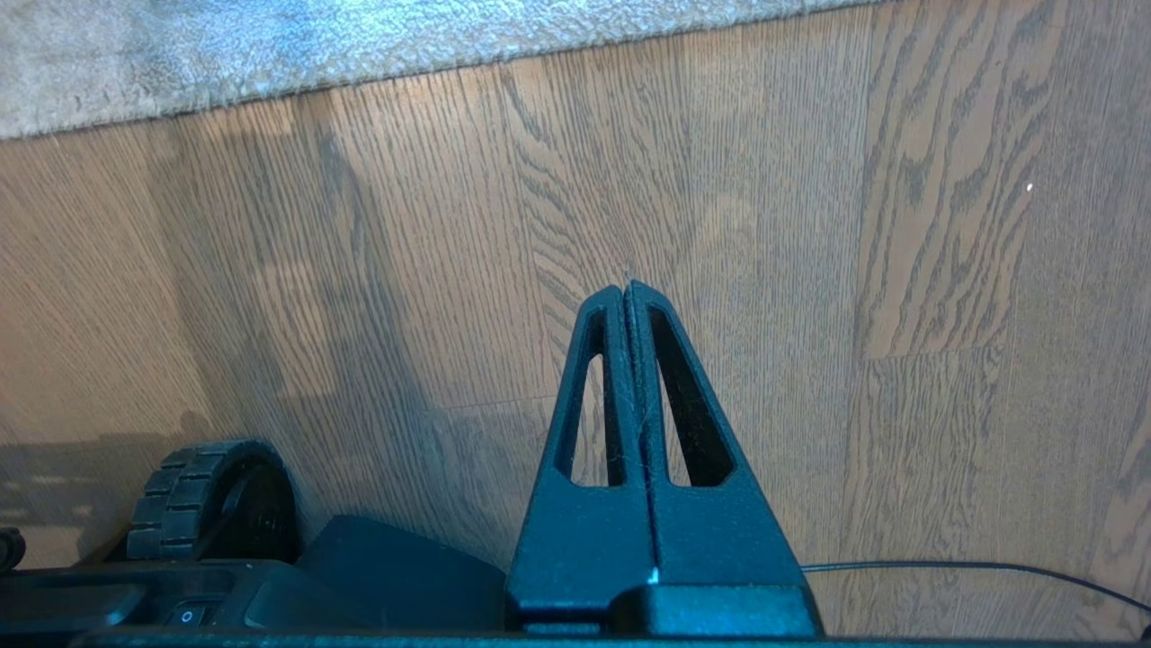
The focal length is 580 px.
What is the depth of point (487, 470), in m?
0.540
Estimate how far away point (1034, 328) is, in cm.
46.9
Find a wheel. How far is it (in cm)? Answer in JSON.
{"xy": [213, 511], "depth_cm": 43.8}
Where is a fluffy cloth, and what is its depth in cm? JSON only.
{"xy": [110, 59], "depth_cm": 39.0}
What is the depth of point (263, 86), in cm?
39.9
